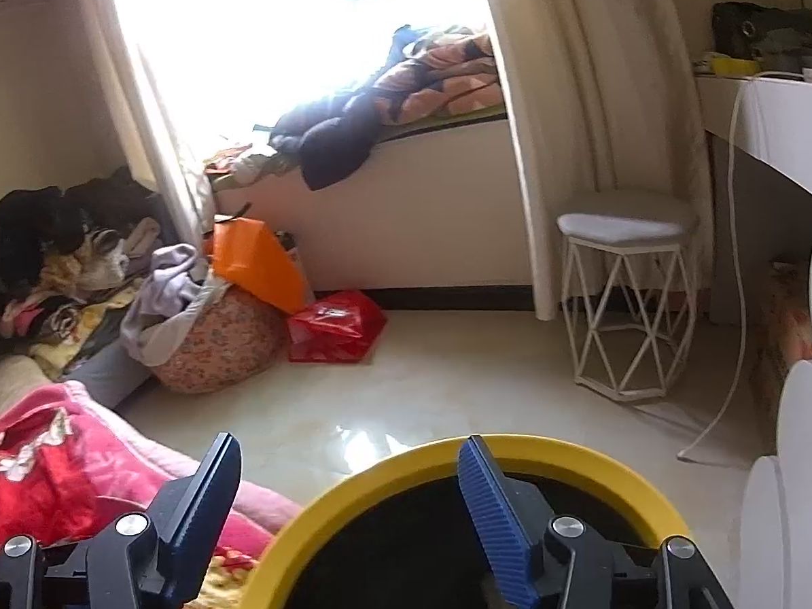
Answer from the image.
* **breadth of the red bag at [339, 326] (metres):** 0.4
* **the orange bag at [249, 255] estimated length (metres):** 0.4
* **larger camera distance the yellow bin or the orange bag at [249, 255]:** orange bag
